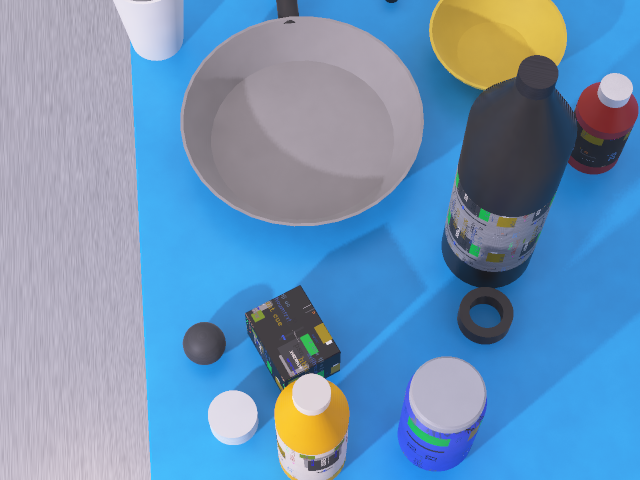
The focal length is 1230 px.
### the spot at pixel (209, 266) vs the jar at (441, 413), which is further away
the spot at pixel (209, 266)

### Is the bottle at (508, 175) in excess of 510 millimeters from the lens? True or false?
true

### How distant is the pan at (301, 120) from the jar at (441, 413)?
389 millimeters

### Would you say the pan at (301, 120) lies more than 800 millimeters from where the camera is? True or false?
true

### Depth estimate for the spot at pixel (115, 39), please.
2216 millimeters

